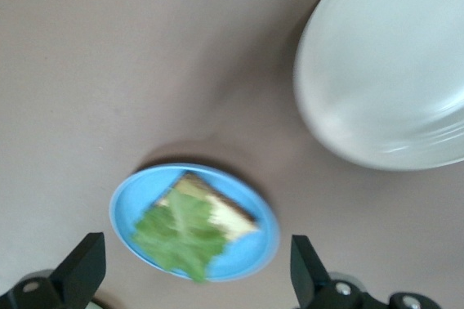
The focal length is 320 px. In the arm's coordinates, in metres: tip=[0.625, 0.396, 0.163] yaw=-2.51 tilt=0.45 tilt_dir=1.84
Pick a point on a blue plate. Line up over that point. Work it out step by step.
Blue plate: at (249, 253)
Where the gripper would land: (237, 99)
Error right in the image ≈ 0.020 m
Error up in the image ≈ -0.212 m
Image right, in the arm's axes = (cos(yaw), sin(yaw)) = (cos(-2.51), sin(-2.51)) = (-0.807, -0.590)
Image up, in the arm's axes = (-sin(yaw), cos(yaw)) = (0.590, -0.807)
Move = error right × image right + error up × image up = 0.020 × (-0.807, -0.590) + (-0.212) × (0.590, -0.807) = (-0.141, 0.159) m
Target = tip + move = (0.625, 0.396) + (-0.141, 0.159) = (0.484, 0.555) m
Distance to move = √((-0.141)² + 0.159²) = 0.213 m
Lined up before the move (within 0.02 m)? 0.213 ≥ 0.02, so no
